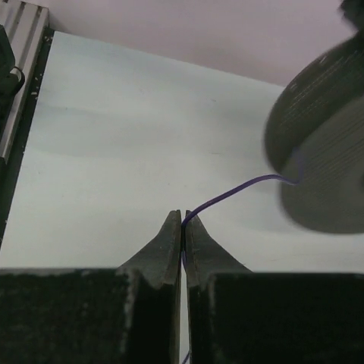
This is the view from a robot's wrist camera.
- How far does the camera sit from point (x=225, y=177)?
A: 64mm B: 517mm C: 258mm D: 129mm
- B
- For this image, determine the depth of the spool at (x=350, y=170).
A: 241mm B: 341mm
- A
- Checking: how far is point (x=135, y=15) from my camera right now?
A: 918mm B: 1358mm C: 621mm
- C
